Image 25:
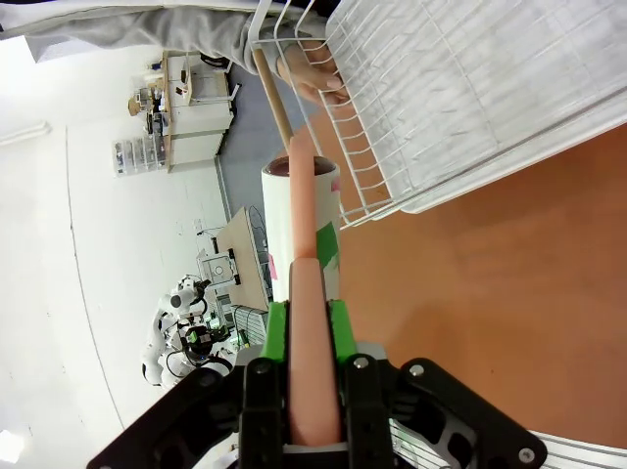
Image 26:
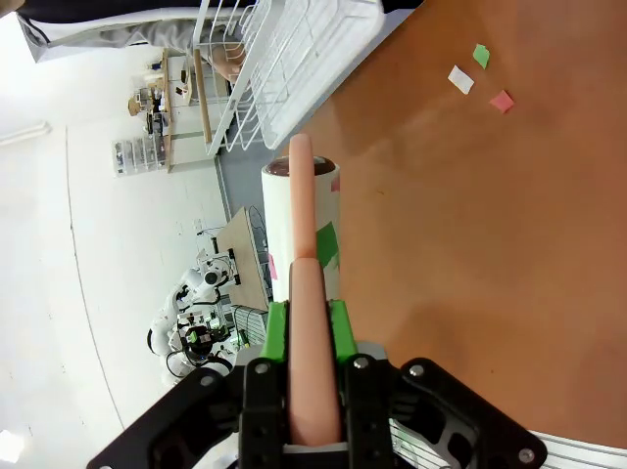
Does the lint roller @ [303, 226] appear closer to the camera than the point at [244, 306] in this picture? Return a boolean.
True
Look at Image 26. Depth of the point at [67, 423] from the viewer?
The camera's distance to the point at [67, 423] comes out to 4.259 m.
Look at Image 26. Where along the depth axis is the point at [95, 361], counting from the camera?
The distance between the lens and the point at [95, 361] is 4.691 m.
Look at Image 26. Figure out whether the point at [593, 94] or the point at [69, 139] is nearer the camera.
Checking the point at [69, 139] against the point at [593, 94], the one with less depth is the point at [593, 94].
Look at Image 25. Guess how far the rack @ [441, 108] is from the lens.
The range from the camera to the rack @ [441, 108] is 0.425 m.
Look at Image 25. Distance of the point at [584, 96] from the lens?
In camera coordinates, the point at [584, 96] has a depth of 0.247 m.
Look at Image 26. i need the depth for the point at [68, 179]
Along the camera's viewing axis, the point at [68, 179] is 4.719 m out.
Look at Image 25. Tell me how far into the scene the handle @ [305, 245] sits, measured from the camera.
Judging by eye, the handle @ [305, 245] is 0.173 m from the camera.
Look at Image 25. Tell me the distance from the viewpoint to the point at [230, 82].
The distance between the lens and the point at [230, 82] is 4.764 m.
